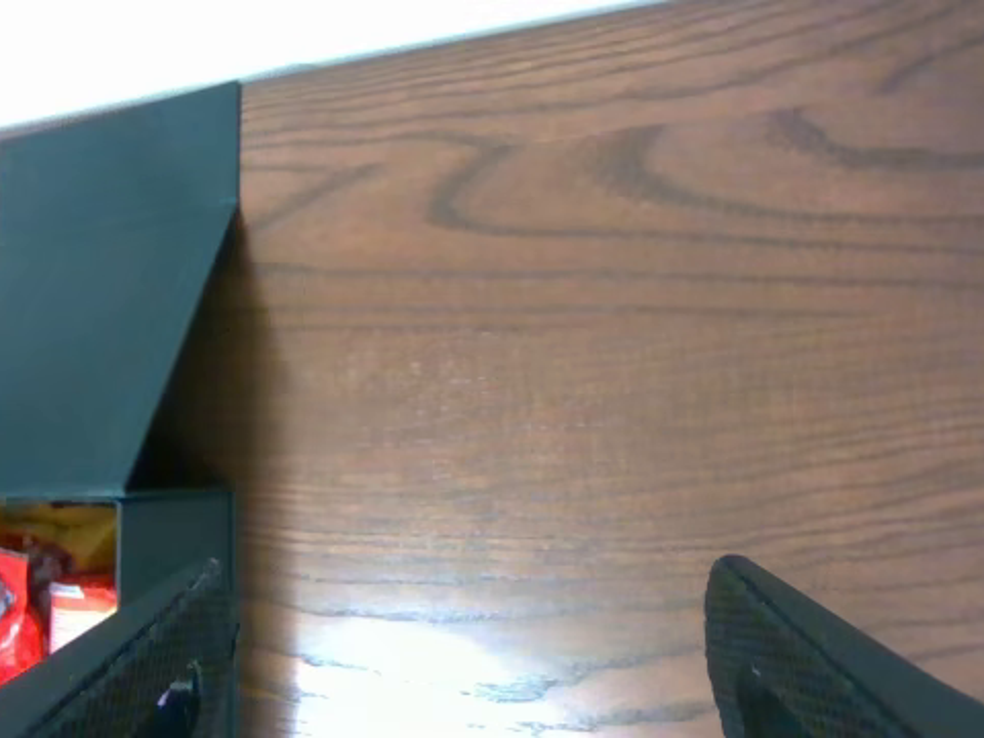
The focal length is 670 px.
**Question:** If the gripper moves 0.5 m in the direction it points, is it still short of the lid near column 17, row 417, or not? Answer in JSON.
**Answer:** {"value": false}

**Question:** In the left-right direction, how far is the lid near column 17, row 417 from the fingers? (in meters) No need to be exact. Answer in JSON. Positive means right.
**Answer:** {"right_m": -0.23}

